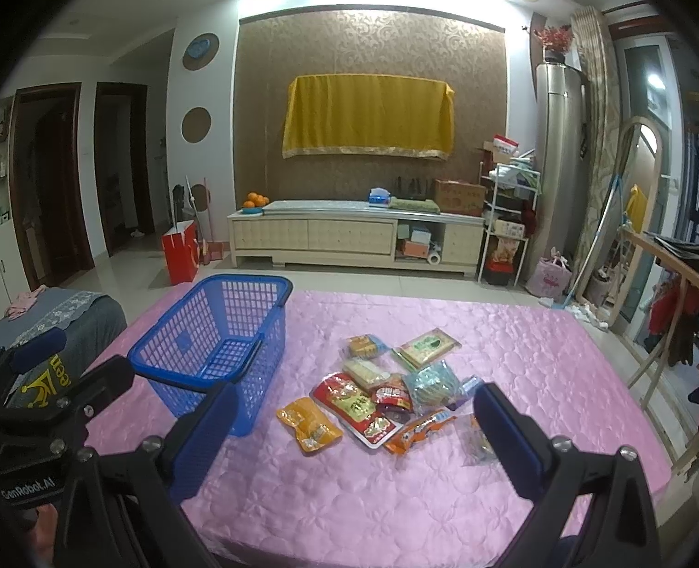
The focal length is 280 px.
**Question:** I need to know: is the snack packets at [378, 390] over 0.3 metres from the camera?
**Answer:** Yes.

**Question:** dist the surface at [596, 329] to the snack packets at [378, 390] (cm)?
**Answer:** Straight line: 178.7 centimetres.

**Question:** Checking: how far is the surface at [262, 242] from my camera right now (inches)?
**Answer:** Somewhere near 73.1 inches.

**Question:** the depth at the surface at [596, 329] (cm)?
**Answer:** Maybe 127.7 centimetres.

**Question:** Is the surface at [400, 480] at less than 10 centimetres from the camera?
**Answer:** No.

